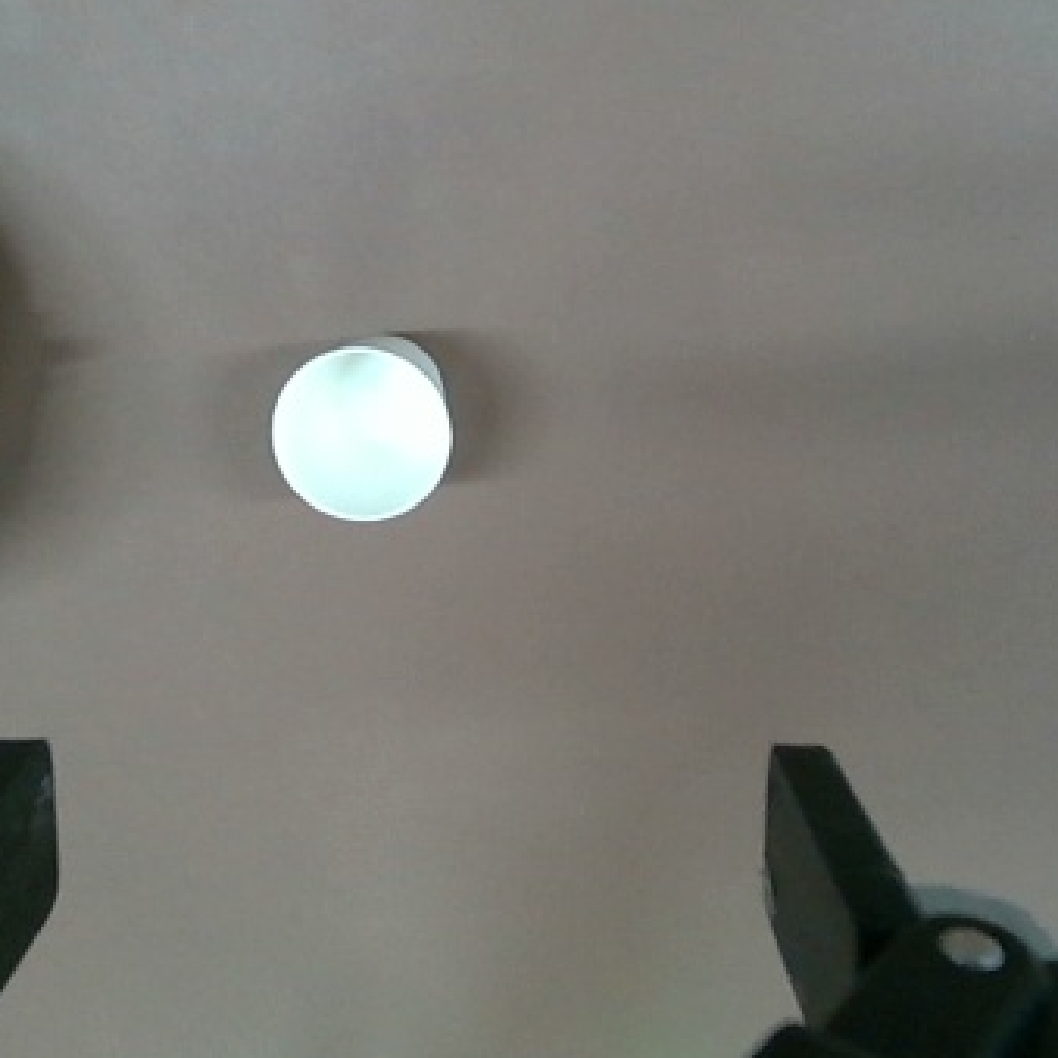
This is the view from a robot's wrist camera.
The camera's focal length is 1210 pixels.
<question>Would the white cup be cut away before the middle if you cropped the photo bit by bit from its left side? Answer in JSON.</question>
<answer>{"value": "yes"}</answer>
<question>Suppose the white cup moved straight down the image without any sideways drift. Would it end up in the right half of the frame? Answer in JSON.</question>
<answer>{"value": "no"}</answer>
